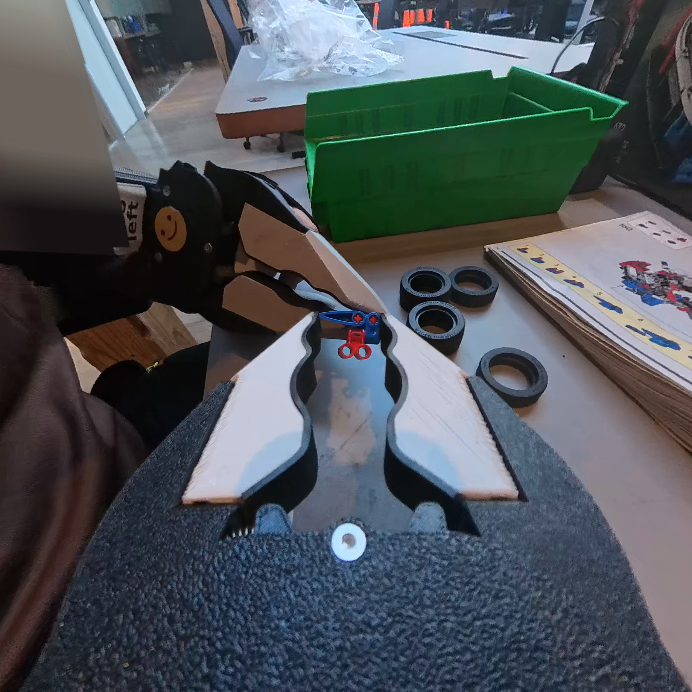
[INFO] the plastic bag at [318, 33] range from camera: 56.3 cm
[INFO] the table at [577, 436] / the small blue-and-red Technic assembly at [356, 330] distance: 15.5 cm
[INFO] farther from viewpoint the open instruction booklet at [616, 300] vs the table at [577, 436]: the open instruction booklet
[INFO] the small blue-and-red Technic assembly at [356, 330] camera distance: 14.6 cm
